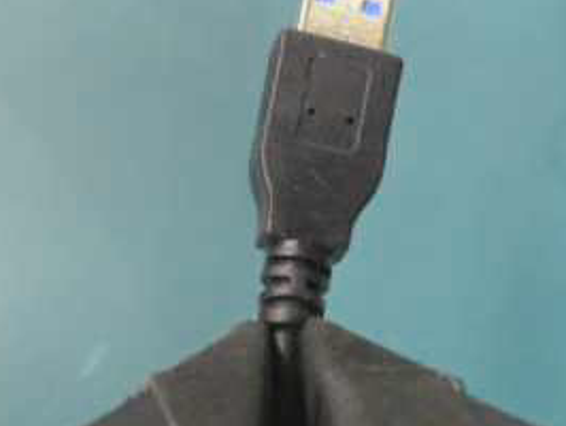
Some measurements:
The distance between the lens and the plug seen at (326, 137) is 16.2 centimetres.
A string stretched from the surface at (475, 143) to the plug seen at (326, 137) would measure 10.5 centimetres.
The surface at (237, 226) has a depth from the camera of 25.7 centimetres.
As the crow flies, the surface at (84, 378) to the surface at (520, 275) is 8.0 centimetres.
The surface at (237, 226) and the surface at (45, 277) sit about 3.7 centimetres from each other.
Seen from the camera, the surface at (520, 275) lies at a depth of 25.1 centimetres.
